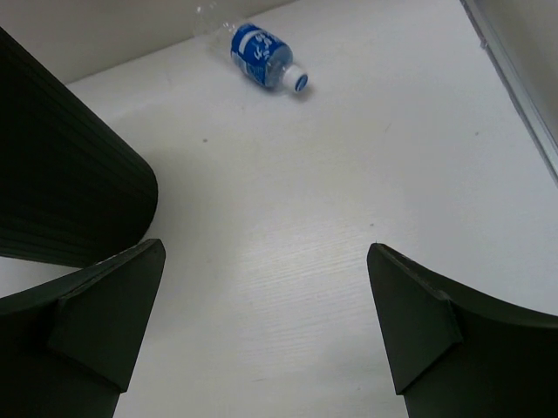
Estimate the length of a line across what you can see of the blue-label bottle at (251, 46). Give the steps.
Physical size ≈ 6.1 cm
Edge pixels: (238, 66), (264, 29)
Apparent size = √((264 − 238)² + (66 − 29)²) = 45 px
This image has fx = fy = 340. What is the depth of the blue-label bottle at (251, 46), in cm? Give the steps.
Depth = focal length × physical size ÷ apparent size = 340 × 6.1 ÷ 45 = 46.1 cm
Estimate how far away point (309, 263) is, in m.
0.392
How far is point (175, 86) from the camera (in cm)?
55.4
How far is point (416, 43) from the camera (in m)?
0.458
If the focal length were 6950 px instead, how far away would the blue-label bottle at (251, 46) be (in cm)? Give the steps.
Depth = focal length × physical size ÷ apparent size = 6950 × 6.1 ÷ 45 = 942.1 cm
